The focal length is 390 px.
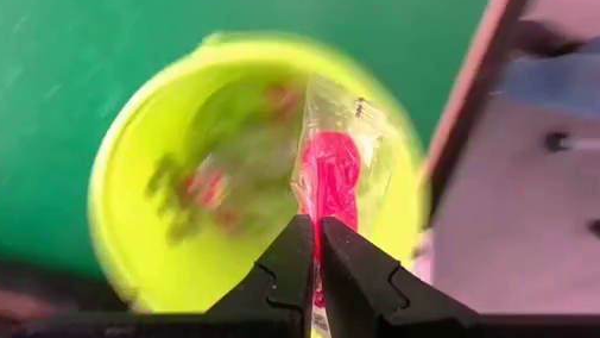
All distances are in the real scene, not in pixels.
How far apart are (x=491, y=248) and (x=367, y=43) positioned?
3.915 ft

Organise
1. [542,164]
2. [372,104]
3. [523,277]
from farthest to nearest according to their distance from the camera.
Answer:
1. [523,277]
2. [542,164]
3. [372,104]

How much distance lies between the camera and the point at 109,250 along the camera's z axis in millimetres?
171

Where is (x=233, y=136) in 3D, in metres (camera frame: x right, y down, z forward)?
(-0.046, -0.022, 0.262)

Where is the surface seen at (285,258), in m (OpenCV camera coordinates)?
(-0.003, 0.018, 0.077)

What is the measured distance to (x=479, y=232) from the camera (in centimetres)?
124.0

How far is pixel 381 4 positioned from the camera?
258 mm

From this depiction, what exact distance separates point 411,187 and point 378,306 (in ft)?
0.398

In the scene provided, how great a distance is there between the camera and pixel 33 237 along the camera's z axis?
0.286m

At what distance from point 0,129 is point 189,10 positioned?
15.9cm

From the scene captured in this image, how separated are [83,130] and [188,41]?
9.9 cm

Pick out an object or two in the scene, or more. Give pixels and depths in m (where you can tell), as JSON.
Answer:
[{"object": "lime-green cup", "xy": [153, 174], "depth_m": 0.214}, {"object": "clear-wrapped red candy", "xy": [332, 174]}]

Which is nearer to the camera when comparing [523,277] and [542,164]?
[542,164]

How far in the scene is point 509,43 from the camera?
0.906 feet

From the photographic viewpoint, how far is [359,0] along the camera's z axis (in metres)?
0.256

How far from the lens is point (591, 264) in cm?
130.6

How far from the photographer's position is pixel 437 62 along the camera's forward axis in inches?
10.78

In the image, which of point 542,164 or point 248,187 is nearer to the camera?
point 248,187
